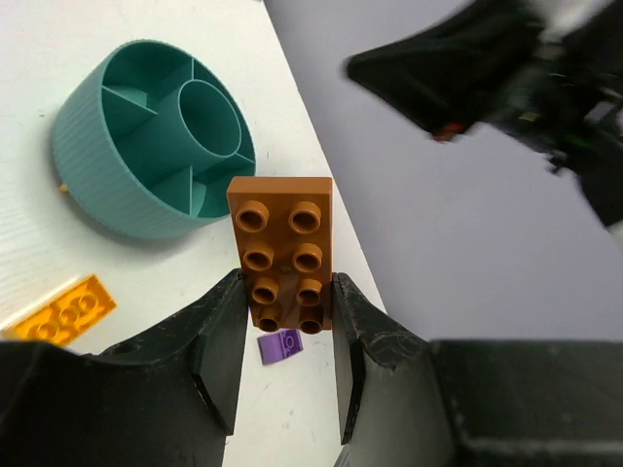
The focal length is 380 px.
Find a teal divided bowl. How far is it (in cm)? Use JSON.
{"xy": [152, 141], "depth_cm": 28.6}
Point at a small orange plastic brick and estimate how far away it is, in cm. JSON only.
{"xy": [63, 318], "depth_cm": 26.6}
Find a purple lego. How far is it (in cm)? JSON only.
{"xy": [277, 345], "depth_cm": 43.6}
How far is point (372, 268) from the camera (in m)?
0.779
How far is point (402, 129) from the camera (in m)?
0.669
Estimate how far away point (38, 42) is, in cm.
31.7
